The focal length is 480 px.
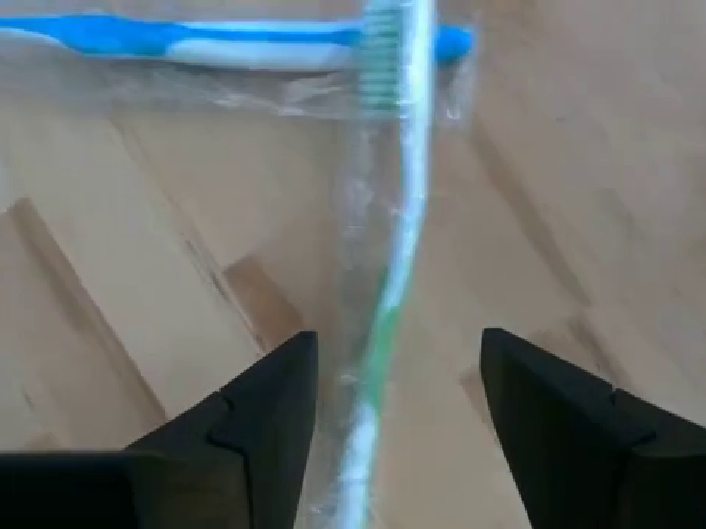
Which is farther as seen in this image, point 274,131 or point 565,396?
point 274,131

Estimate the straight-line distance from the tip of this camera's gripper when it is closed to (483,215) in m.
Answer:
0.045

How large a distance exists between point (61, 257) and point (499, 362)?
0.140 m

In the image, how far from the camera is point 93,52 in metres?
0.139

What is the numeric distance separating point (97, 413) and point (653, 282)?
176 mm

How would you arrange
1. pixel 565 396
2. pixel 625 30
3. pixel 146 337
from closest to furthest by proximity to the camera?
1. pixel 565 396
2. pixel 625 30
3. pixel 146 337

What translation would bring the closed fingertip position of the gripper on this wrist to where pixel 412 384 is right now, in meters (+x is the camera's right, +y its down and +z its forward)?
(0.005, 0.017, 0.031)

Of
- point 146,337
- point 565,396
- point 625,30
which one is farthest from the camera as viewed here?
point 146,337

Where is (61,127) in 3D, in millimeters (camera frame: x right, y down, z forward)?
(-91, -43, 149)

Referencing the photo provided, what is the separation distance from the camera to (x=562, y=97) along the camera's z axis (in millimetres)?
122

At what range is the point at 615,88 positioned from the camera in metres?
0.119

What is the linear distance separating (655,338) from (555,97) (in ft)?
0.229

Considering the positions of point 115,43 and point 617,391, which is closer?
point 617,391

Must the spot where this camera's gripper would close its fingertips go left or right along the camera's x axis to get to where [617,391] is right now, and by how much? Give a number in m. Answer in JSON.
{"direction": "right", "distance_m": 0.028}

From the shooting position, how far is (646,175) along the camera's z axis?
121mm

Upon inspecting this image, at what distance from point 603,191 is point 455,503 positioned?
100 millimetres

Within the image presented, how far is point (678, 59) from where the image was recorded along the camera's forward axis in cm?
11.6

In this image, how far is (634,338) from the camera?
0.127m

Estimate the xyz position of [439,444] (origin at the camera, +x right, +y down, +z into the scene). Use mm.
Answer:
(26, 54, 141)

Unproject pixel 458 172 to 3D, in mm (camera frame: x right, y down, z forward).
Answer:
(29, -25, 129)

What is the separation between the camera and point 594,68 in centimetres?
12.0

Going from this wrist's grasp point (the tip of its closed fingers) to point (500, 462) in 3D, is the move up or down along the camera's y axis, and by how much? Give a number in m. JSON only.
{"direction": "down", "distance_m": 0.040}

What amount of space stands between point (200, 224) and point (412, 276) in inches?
2.58

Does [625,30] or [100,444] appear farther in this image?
[100,444]

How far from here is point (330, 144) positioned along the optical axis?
0.134 m

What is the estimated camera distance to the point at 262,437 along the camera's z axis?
0.211 ft

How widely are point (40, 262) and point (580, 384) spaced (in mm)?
163
